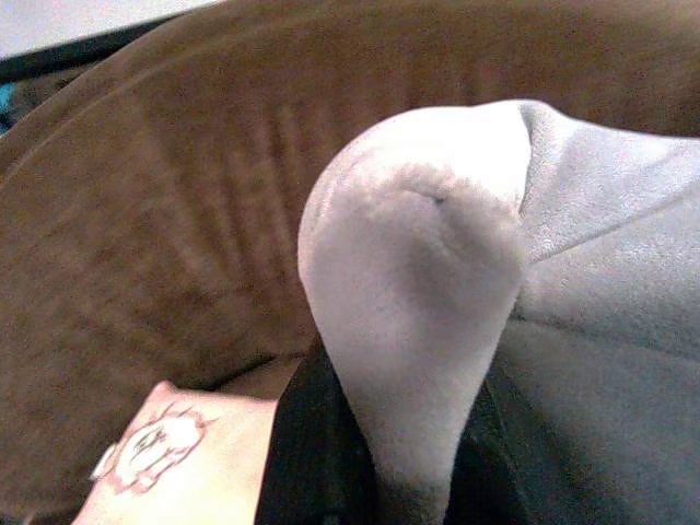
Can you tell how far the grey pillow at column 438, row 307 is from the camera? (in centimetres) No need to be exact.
roughly 5 cm

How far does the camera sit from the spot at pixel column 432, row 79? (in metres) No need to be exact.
roughly 0.40 m

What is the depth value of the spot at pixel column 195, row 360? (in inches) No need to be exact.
roughly 19 in

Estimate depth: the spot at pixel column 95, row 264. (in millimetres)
roughly 416 mm

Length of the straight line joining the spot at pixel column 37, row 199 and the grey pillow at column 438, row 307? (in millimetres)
roughly 451 mm

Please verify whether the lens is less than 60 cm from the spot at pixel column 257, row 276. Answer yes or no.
yes

